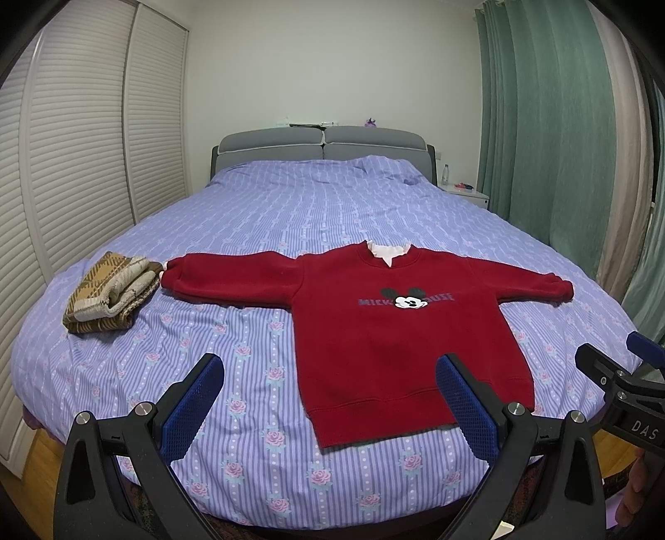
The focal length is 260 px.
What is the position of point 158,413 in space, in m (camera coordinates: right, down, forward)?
(-0.056, 0.043, 0.062)

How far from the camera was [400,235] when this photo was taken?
0.647m

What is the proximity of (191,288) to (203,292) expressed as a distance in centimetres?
3.5

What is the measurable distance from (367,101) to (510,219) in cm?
155.5

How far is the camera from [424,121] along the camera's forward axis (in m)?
1.843

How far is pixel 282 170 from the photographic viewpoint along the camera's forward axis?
1.530 meters

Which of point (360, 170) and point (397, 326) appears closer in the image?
point (397, 326)

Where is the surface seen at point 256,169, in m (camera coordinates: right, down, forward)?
(-0.501, -0.781, 1.592)

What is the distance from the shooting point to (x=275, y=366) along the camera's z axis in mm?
315

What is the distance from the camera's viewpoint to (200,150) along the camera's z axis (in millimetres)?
1954

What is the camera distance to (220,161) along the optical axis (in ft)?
5.829

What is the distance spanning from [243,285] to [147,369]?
0.737 feet

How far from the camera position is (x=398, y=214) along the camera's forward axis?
2.636 ft

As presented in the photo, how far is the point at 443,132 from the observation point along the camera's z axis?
6.157ft

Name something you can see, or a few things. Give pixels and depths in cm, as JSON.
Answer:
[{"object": "small red sweatshirt", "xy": [374, 328], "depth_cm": 34.7}, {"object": "folded brown plaid garment", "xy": [110, 293], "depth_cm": 32.0}, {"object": "bed", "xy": [291, 216], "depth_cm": 77.2}]

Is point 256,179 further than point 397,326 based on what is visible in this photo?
Yes

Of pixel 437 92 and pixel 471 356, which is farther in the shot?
pixel 437 92

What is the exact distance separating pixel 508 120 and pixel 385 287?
2.060 meters
